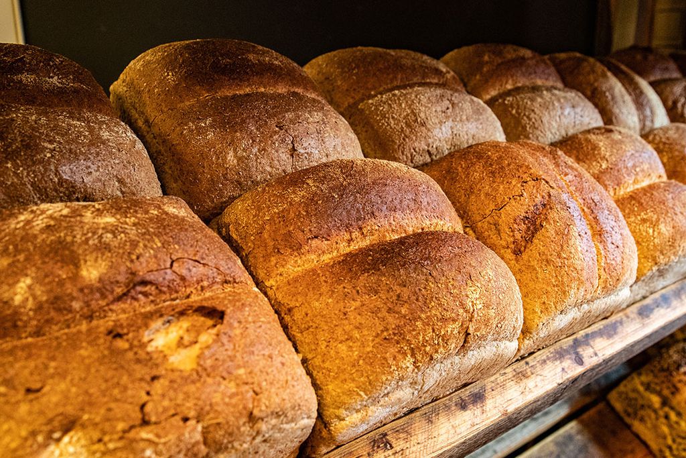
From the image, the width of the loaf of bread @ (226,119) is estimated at 12.9 cm.
